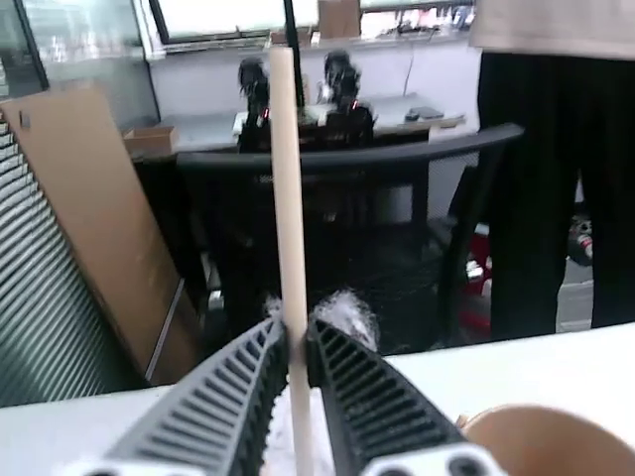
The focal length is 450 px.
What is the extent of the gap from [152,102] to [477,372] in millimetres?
1765

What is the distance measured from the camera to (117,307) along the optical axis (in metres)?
1.126

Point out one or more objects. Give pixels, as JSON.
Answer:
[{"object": "single chopstick", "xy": [289, 208]}]

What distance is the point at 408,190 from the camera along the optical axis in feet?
2.138

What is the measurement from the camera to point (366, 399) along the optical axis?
9.3cm

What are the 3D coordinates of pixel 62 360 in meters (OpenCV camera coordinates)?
(-0.521, 0.246, 0.914)

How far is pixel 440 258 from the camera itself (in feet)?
2.457

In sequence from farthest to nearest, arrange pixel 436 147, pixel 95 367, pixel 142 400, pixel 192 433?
pixel 95 367 → pixel 436 147 → pixel 142 400 → pixel 192 433

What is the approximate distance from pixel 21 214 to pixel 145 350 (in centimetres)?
52.6

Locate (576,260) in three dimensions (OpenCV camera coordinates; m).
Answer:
(1.151, 0.093, 2.000)

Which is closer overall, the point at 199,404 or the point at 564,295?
the point at 199,404

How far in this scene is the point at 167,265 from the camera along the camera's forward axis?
152.3 centimetres

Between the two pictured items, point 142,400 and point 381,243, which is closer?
point 142,400

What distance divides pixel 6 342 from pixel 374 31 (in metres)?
1.901

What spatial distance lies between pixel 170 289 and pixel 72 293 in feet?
1.744

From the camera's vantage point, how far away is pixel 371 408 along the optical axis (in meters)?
0.090

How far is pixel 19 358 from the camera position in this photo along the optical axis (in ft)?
2.608

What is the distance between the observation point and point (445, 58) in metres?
2.039
